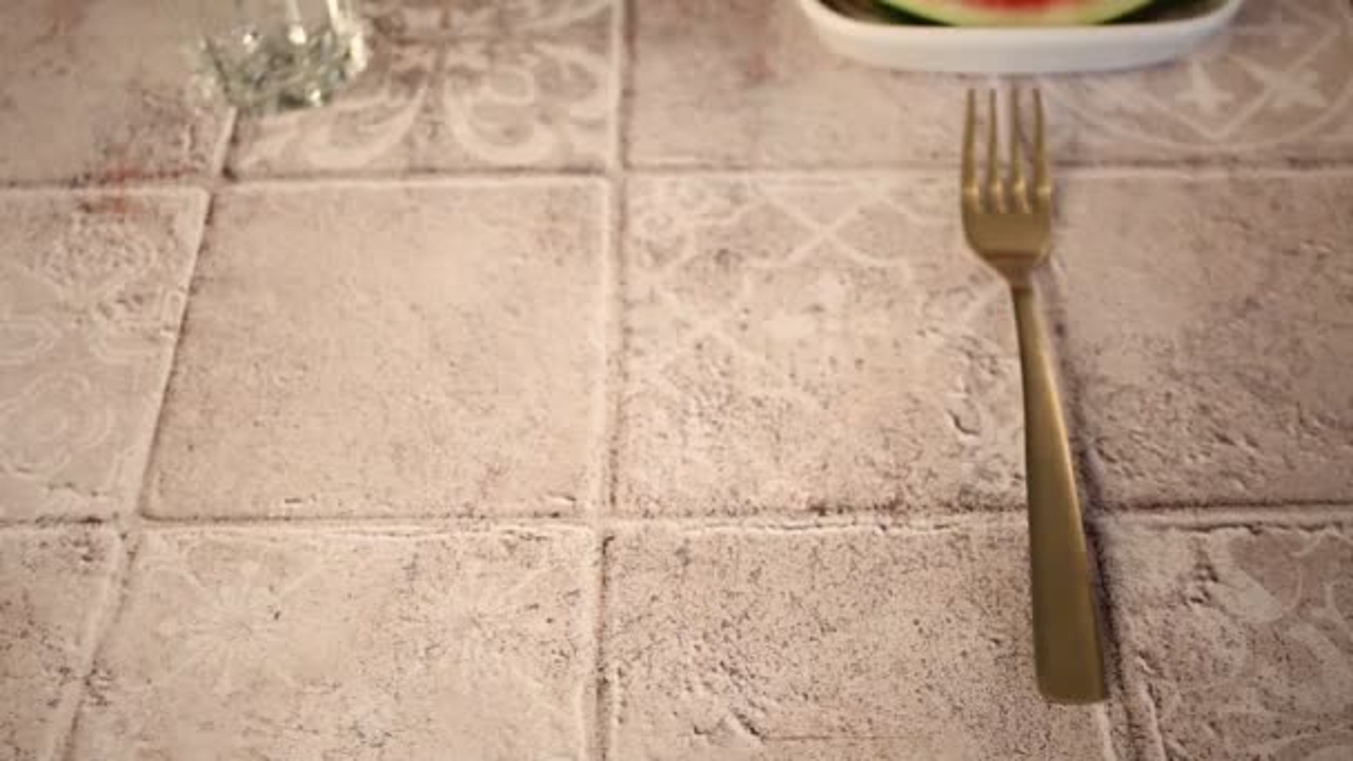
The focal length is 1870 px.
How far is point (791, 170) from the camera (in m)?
0.554
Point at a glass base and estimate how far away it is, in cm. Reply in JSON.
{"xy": [283, 65], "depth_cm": 58.1}
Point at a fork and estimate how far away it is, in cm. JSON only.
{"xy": [1047, 450], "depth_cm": 48.2}
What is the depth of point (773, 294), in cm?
52.6
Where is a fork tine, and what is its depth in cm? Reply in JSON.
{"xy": [1018, 156], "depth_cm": 53.9}
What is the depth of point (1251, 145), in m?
0.551
